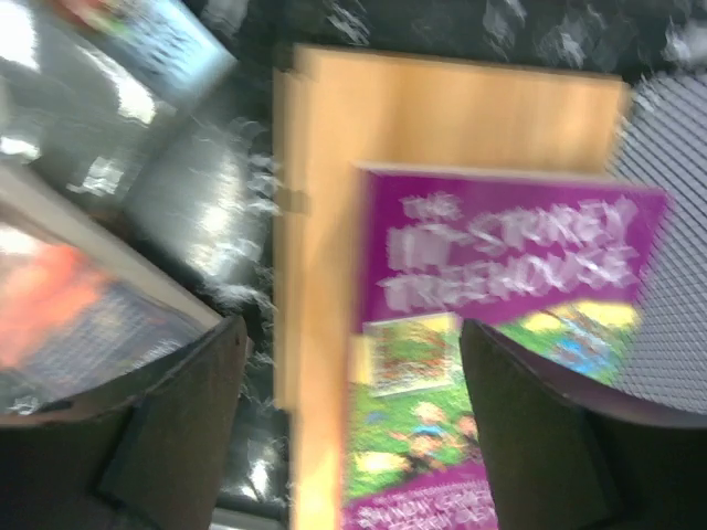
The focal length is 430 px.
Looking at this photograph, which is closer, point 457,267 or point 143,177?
point 457,267

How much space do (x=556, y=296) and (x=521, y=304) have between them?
1.6 cm

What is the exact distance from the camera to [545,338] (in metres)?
0.20

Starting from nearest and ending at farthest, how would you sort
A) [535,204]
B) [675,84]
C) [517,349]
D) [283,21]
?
1. [517,349]
2. [535,204]
3. [283,21]
4. [675,84]

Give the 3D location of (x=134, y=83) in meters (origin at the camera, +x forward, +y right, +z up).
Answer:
(0.263, -0.137, 0.114)

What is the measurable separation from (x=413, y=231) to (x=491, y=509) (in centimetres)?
16.6

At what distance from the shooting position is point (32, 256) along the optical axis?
29.0cm

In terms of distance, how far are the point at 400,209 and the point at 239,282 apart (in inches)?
9.13

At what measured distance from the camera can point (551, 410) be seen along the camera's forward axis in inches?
3.07

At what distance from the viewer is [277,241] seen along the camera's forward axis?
0.36 meters

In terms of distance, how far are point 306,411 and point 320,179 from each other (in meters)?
0.12

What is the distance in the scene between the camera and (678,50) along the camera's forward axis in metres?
0.37

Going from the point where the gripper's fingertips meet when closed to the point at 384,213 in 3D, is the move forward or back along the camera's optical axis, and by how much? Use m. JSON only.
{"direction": "forward", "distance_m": 0.023}

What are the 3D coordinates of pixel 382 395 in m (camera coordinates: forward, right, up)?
(0.201, 0.012, -0.058)

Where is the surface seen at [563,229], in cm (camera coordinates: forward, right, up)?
(18.2, 8.7, 1.7)

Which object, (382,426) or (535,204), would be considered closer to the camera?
(535,204)

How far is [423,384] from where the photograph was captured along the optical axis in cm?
20.2

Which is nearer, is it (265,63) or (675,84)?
(265,63)

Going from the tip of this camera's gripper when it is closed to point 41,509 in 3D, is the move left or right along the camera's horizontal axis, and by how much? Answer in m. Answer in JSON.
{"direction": "left", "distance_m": 0.040}

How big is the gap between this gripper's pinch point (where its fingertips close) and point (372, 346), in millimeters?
45

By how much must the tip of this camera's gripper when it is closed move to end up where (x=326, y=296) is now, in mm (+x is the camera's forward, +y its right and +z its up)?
(58, -13, 7)

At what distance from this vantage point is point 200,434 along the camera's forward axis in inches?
4.10

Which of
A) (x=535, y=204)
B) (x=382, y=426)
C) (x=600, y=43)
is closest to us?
(x=535, y=204)

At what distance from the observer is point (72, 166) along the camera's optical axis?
28.2cm

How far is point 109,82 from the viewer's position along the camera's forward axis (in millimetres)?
259

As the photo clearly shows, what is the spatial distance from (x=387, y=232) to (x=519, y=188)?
0.187 feet

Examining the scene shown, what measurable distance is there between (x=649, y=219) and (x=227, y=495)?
1.463 feet
